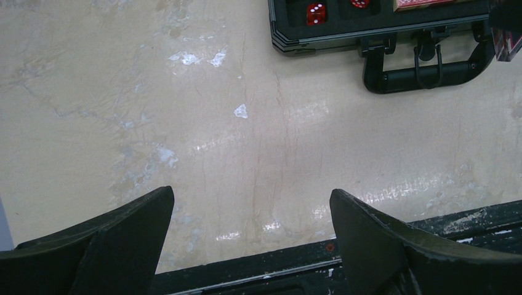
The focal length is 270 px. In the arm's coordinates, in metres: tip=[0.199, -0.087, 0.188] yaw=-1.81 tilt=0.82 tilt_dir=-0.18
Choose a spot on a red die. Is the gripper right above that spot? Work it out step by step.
Red die: at (316, 12)
Going straight down, the gripper lands at: (266, 165)
Gap right in the picture ≈ 0.052 m
Gap up in the picture ≈ 0.161 m
Picture right, in the arm's axes = (cos(yaw), sin(yaw)) = (cos(-1.81), sin(-1.81)) = (-0.237, -0.972)
Picture up, in the arm's axes = (-sin(yaw), cos(yaw)) = (0.972, -0.237)
Move = gap right × picture right + gap up × picture up = 0.052 × (-0.237, -0.972) + 0.161 × (0.972, -0.237) = (0.144, -0.089) m
Target = tip + move = (0.199, -0.087) + (0.144, -0.089) = (0.343, -0.176) m
Distance to move = √(0.144² + (-0.089)²) = 0.169 m
Lined up (within 0.02 m)? 0.169 ≥ 0.02, so no
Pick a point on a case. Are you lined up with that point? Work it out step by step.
Case: at (369, 29)
Going straight down, the gripper lands at: (266, 165)
Gap right in the picture ≈ 0.104 m
Gap up in the picture ≈ 0.142 m
Picture right, in the arm's axes = (cos(yaw), sin(yaw)) = (cos(-1.81), sin(-1.81)) = (-0.237, -0.972)
Picture up, in the arm's axes = (-sin(yaw), cos(yaw)) = (0.972, -0.237)
Move = gap right × picture right + gap up × picture up = 0.104 × (-0.237, -0.972) + 0.142 × (0.972, -0.237) = (0.113, -0.135) m
Target = tip + move = (0.199, -0.087) + (0.113, -0.135) = (0.312, -0.222) m
Distance to move = √(0.113² + (-0.135)²) = 0.176 m
Lined up (within 0.02 m)? 0.176 ≥ 0.02, so no
